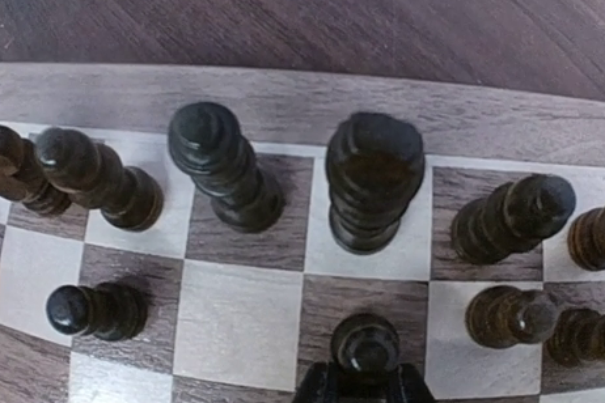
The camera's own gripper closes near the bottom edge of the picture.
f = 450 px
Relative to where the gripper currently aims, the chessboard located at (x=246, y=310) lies 2.8 cm to the left and 1.1 cm up.
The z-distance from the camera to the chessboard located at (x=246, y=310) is 10.0 cm.
